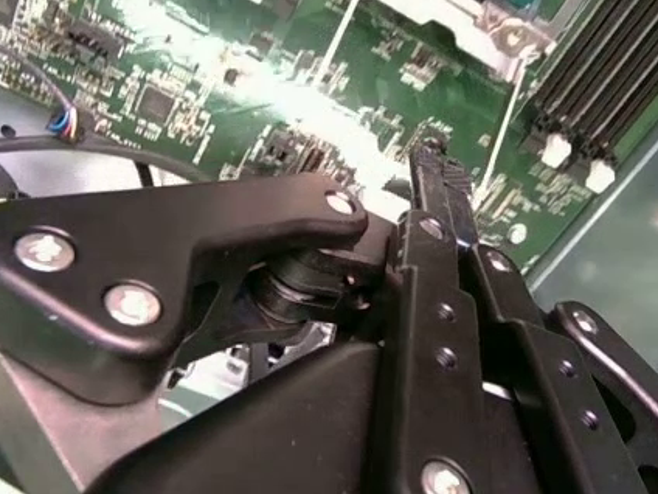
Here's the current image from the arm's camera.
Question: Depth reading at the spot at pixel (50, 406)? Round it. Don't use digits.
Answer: seven centimetres

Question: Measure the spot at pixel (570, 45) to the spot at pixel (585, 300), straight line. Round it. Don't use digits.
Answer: nine centimetres

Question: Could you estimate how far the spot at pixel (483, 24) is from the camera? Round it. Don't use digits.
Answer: twenty centimetres

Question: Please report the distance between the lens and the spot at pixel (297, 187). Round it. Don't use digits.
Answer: twelve centimetres

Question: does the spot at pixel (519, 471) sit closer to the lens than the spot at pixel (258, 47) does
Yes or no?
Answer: yes

